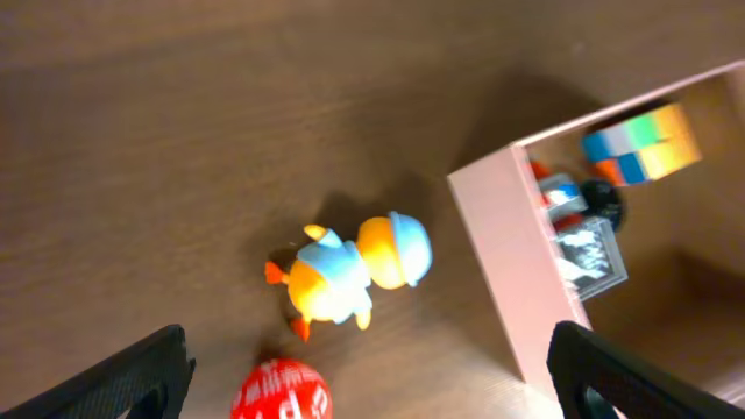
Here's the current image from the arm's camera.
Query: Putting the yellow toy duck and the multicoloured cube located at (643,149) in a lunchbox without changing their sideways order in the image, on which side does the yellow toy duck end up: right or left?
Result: Left.
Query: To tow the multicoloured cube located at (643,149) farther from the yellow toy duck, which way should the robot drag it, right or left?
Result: Right.
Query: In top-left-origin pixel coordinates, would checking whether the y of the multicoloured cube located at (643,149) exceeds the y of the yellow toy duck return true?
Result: No.
